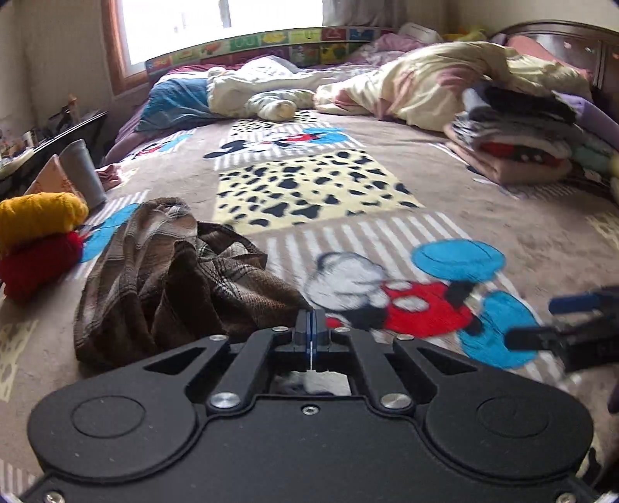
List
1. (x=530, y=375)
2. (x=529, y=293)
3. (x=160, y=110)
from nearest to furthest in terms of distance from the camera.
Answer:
(x=530, y=375)
(x=529, y=293)
(x=160, y=110)

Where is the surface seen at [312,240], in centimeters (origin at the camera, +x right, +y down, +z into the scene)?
(0.2, -1.1, 33.7)

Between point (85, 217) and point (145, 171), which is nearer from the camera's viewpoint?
point (85, 217)

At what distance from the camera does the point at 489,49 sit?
50.1cm

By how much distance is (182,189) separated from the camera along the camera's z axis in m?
0.52

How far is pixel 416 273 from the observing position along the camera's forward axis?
0.28 metres

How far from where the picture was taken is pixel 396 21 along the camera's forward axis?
126.2cm

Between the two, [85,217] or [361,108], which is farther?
[361,108]

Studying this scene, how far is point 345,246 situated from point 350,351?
0.23 meters

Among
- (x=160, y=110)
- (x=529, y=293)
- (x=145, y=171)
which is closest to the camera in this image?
(x=529, y=293)

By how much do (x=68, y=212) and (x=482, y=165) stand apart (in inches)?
28.37

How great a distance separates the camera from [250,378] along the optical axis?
0.222 feet

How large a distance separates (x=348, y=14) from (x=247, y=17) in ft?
1.93

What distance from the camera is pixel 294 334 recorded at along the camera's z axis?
0.11 meters

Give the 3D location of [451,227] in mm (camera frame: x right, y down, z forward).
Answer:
(180, -28, 336)

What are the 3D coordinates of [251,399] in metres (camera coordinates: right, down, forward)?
(-0.014, 0.036, 0.062)

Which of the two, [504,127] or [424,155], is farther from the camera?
[424,155]

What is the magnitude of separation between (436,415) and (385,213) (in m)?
0.34

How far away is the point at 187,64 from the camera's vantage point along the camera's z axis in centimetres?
125.3

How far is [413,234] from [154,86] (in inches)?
53.92

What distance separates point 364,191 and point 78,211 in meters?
0.48

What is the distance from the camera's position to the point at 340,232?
0.34 m

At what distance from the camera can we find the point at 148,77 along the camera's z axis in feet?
4.02
